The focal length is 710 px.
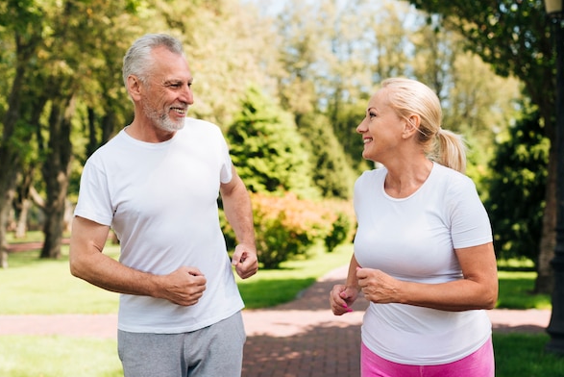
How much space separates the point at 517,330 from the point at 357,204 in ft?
25.3

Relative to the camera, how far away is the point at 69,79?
2619 cm

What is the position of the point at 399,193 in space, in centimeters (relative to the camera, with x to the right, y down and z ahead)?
(48, 2, 291)

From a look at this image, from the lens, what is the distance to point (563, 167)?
814 cm

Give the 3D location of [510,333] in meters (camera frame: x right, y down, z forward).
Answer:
(3.07, 1.94, 9.51)

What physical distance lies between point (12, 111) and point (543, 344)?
738 inches

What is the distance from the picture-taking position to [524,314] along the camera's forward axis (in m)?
11.5

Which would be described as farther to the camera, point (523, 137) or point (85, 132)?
point (85, 132)

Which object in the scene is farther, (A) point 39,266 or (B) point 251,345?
(A) point 39,266

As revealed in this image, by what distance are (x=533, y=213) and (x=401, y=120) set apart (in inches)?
683

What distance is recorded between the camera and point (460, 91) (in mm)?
43909

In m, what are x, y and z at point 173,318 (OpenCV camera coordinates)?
(-0.45, 0.54, 2.95)

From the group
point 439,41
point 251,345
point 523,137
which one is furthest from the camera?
point 439,41

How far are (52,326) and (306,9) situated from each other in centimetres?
3999

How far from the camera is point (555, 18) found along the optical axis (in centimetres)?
825

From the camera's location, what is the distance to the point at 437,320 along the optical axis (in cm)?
279

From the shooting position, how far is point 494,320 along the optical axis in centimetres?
1090

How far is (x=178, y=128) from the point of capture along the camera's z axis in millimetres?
3019

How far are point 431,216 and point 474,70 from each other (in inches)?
1654

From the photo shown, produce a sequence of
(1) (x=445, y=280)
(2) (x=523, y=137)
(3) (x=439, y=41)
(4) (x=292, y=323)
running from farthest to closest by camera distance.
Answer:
(3) (x=439, y=41)
(2) (x=523, y=137)
(4) (x=292, y=323)
(1) (x=445, y=280)

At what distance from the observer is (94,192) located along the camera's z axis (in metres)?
2.90

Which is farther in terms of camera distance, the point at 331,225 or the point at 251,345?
the point at 331,225

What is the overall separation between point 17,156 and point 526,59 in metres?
18.2
